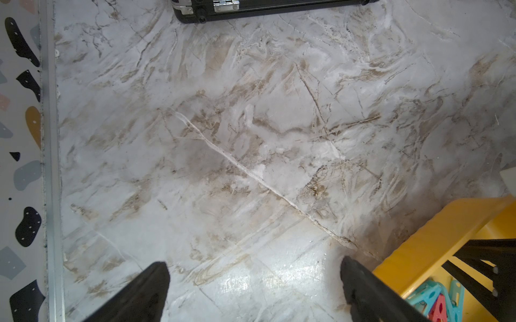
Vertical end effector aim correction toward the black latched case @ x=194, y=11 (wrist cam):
up
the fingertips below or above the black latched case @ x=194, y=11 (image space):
below
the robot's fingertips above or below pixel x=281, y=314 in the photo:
above
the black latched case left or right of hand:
left
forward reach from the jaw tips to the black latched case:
0.223 m
